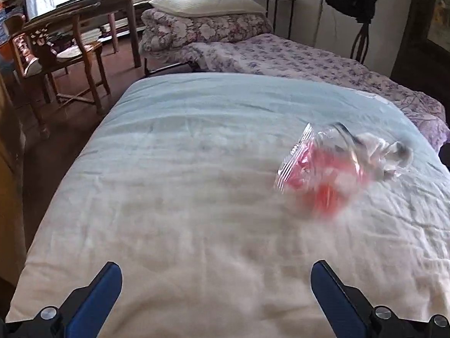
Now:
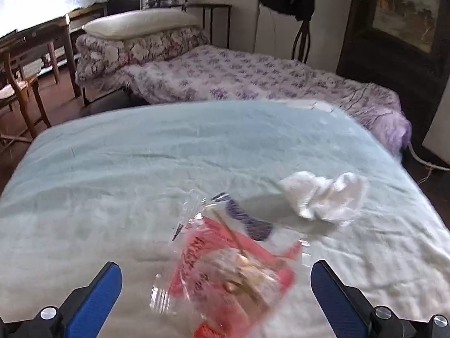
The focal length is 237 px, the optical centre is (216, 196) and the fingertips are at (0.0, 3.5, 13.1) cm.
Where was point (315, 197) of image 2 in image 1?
[377, 152]
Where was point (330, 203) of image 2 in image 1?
[387, 160]
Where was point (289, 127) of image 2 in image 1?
[356, 108]
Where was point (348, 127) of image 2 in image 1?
[401, 118]
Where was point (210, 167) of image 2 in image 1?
[303, 122]
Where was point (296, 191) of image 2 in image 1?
[366, 143]
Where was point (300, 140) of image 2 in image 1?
[365, 118]
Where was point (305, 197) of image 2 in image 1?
[372, 149]
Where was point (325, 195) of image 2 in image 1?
[384, 153]
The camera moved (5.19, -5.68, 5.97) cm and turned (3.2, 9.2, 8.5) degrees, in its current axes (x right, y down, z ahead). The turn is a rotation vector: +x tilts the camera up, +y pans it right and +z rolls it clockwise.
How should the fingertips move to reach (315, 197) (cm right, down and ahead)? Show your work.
In image 1: (377, 152)
Lens distortion: too large to triangulate
Depth ≈ 16.7 cm
Right of the camera ≈ 7.4 cm
Down from the camera ≈ 0.1 cm
From the fingertips = (right, down, depth) - fingertips = (7.4, 0.1, 16.7) - (0.0, 3.5, 13.1) = (7.4, -3.4, 3.6) cm
Between the fingers? no
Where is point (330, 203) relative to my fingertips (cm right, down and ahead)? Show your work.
In image 1: (387, 160)
Lens distortion: too large to triangulate
Depth ≈ 17.2 cm
Right of the camera ≈ 9.1 cm
Down from the camera ≈ 0.6 cm
From the fingertips = (right, down, depth) - fingertips = (9.1, 0.6, 17.2) - (0.0, 3.5, 13.1) = (9.1, -2.9, 4.1) cm
Between the fingers? no
